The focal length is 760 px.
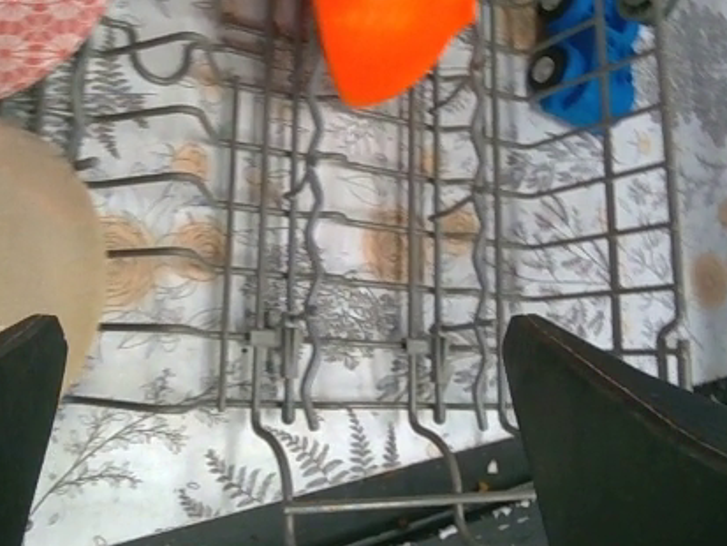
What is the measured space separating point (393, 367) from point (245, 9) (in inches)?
7.46

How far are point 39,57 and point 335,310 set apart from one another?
18.4 centimetres

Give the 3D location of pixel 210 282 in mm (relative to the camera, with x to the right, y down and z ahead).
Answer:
(-69, 4, 333)

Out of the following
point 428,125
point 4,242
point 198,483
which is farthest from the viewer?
point 428,125

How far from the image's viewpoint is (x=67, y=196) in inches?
8.75

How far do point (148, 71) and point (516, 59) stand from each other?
0.750ft

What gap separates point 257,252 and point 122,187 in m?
0.07

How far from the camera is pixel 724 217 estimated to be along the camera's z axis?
0.55m

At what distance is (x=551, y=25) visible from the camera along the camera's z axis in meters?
0.46

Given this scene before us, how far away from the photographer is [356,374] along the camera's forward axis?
0.37 metres

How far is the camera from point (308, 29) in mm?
373

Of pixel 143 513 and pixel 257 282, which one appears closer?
pixel 143 513

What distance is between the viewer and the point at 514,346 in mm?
148

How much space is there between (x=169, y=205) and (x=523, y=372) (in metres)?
0.22

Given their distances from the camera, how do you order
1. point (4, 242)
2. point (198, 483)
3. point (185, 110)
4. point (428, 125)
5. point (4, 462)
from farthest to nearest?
point (428, 125), point (198, 483), point (185, 110), point (4, 242), point (4, 462)

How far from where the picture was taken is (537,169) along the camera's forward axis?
0.45 meters

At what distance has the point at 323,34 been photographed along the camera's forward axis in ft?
0.96

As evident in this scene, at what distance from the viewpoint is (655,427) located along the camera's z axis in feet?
0.31

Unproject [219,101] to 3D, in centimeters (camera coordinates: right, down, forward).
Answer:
(-6.8, -8.0, 34.3)

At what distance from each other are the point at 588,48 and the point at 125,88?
0.867 ft

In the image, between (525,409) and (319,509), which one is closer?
(525,409)

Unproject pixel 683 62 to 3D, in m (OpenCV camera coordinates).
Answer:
(0.225, -0.150, 0.546)

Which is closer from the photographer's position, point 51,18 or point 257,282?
point 51,18
